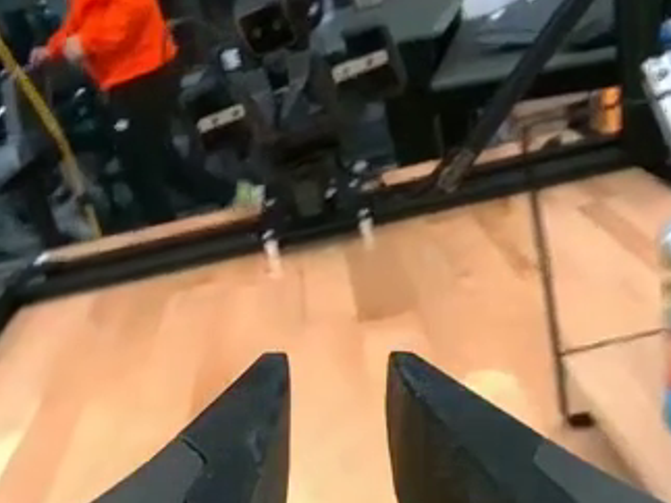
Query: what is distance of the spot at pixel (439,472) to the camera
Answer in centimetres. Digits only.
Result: 8.0
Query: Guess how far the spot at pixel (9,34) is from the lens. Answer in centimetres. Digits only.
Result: 322.6
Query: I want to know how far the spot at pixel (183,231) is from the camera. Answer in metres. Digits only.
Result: 0.838
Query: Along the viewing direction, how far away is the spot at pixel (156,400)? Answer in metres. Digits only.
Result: 0.522
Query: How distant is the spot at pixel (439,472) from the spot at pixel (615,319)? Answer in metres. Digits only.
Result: 0.464
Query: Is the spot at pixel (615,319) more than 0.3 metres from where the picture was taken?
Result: yes
